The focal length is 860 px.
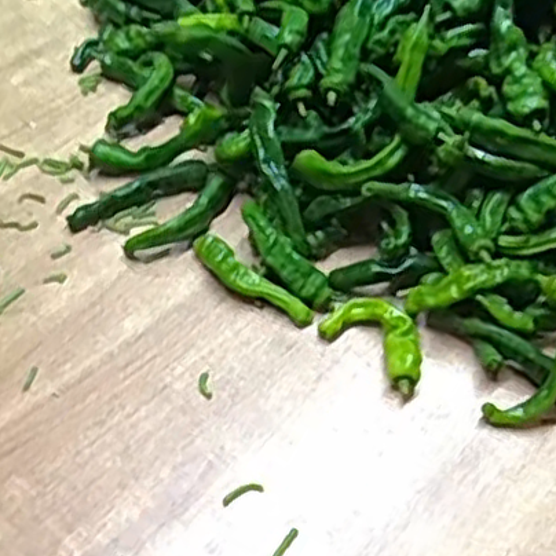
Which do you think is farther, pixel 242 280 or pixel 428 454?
pixel 242 280

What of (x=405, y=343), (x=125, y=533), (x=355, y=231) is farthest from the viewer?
(x=355, y=231)

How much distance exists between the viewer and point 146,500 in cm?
58.9

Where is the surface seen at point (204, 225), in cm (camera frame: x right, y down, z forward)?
(-6.2, -4.4, 73.1)

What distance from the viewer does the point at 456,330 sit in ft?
2.174

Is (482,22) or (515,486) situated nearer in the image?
(515,486)

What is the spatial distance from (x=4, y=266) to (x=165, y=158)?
169mm

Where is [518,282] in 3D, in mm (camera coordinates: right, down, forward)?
(176, 4, 645)

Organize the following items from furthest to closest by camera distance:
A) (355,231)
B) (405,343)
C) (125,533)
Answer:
(355,231) → (405,343) → (125,533)

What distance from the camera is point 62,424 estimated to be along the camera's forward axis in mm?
627

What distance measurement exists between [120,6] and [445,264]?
44.2cm

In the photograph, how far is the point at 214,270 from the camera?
0.696 m

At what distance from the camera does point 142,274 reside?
71.3 centimetres

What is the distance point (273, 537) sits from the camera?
57.0cm

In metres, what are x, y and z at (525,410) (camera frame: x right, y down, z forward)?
(0.176, 0.095, 0.618)

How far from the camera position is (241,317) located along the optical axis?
0.687 metres

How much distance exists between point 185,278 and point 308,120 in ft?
0.544

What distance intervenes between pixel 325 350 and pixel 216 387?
9.1 cm

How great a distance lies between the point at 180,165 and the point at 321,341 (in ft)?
0.694

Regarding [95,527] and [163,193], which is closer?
[95,527]

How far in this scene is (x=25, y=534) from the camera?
1.883ft

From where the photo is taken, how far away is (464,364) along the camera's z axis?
65.5 centimetres

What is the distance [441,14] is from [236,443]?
0.375 meters
